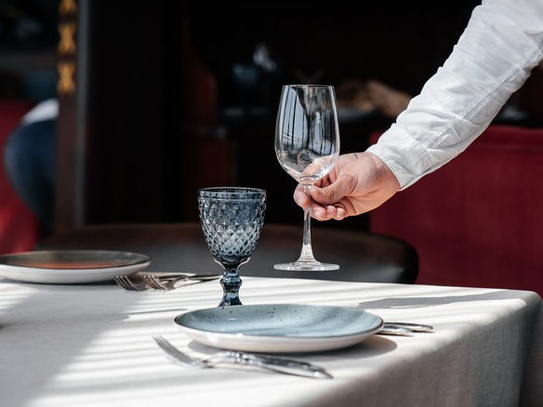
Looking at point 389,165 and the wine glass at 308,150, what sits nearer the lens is the wine glass at 308,150.
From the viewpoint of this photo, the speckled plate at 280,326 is 1.71 m away.
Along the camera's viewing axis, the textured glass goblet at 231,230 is 1.89 m out.
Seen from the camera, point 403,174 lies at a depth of 2.32 m.
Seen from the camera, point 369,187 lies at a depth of 2.26 m.
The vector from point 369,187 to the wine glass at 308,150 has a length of 0.33 m.
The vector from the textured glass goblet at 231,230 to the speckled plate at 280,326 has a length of 0.23 m.
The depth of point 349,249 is 2.61 m.
